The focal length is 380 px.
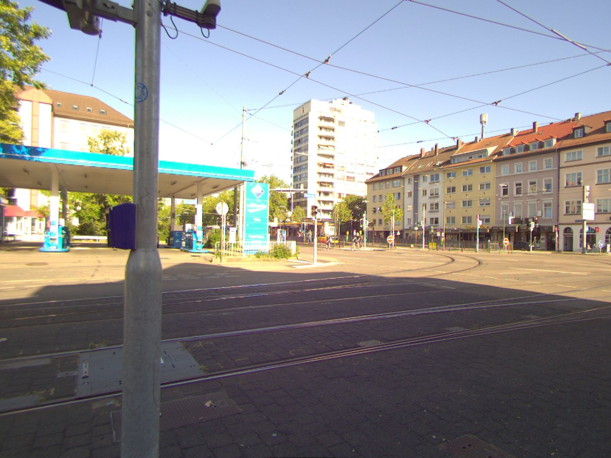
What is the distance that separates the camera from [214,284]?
9.77 meters

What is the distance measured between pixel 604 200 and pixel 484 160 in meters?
19.1

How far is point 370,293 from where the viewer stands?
8.50 metres

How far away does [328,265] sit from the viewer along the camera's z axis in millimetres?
16865

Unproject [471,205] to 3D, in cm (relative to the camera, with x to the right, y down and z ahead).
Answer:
(2955, -402, 6683)

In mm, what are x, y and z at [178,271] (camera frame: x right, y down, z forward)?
(-4756, 1531, 14149)

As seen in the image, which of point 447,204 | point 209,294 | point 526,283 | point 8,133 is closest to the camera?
point 209,294

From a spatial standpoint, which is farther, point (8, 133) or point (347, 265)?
point (8, 133)

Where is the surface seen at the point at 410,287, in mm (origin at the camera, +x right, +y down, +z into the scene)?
(2637, 1423, 9445)

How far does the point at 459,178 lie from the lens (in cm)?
6916

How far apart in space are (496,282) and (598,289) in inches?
94.3

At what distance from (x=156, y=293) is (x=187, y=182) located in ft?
68.8

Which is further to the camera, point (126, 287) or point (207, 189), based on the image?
point (207, 189)

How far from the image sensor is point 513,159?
60412 mm

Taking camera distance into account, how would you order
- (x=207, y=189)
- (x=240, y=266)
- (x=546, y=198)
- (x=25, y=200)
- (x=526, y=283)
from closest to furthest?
1. (x=526, y=283)
2. (x=240, y=266)
3. (x=207, y=189)
4. (x=25, y=200)
5. (x=546, y=198)

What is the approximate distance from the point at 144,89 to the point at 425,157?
8303 cm

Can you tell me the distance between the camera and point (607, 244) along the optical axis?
48.5 metres

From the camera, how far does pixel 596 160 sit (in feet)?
165

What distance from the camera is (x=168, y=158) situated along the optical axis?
71.0 ft

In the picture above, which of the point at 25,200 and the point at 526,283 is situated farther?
the point at 25,200

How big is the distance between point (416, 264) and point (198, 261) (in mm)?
9755

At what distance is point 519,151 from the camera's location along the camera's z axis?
5911 cm

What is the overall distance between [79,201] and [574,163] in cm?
6736
